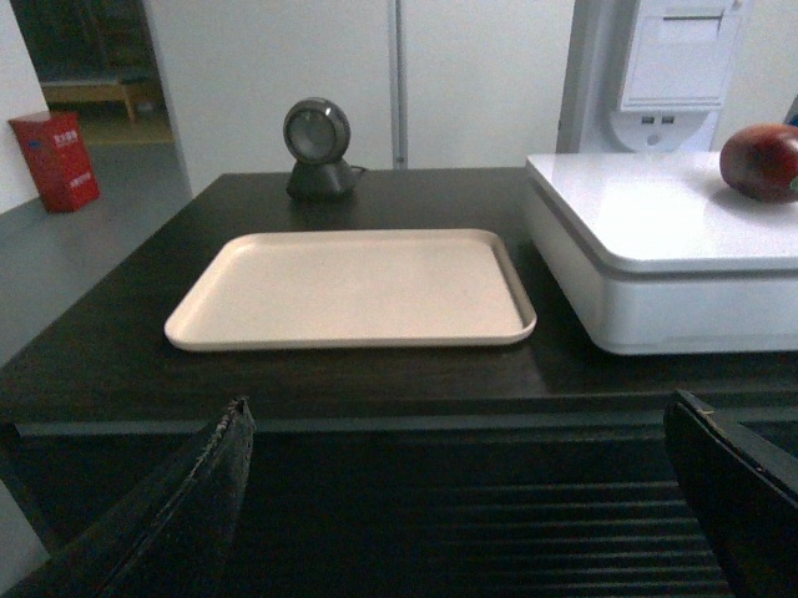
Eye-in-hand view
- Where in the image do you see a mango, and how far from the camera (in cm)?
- [763, 163], 38 cm
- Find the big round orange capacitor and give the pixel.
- I don't see the big round orange capacitor anywhere in the frame.
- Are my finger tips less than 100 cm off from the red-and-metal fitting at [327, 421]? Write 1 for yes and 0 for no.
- I can't spot any red-and-metal fitting.
